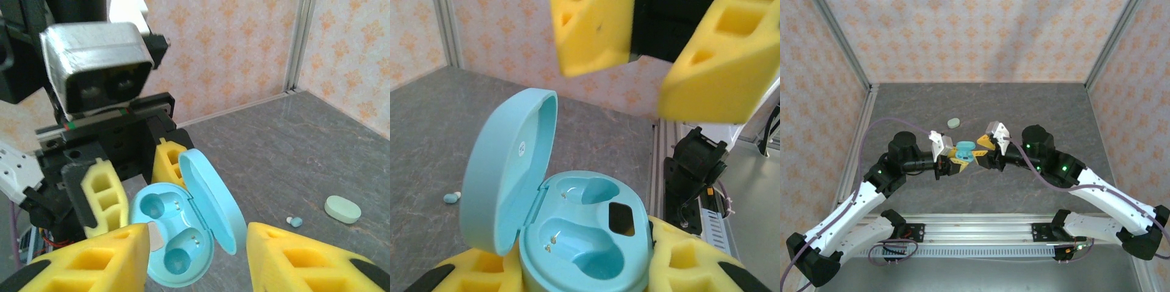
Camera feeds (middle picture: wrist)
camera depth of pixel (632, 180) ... 52.3 cm
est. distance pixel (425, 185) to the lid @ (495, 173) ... 46.8 cm
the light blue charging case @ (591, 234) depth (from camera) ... 7.3 cm
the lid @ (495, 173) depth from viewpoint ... 4.9 cm
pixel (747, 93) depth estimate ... 7.2 cm
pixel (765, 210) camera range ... 51.4 cm
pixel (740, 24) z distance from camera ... 7.2 cm
